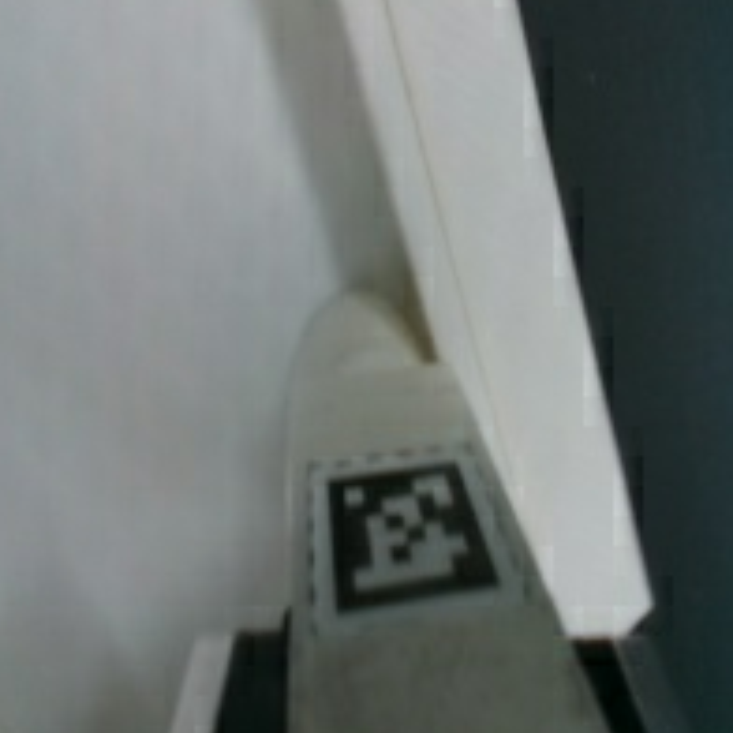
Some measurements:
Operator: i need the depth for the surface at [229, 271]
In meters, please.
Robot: 0.134 m
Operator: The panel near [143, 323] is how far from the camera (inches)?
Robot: 5.3 in
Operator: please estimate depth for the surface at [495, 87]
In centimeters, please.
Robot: 10.7 cm
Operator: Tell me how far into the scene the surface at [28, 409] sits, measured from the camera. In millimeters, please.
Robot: 135 mm
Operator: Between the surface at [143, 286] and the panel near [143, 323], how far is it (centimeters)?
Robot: 0.5 cm
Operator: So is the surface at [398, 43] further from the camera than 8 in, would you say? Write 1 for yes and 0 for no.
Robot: 0
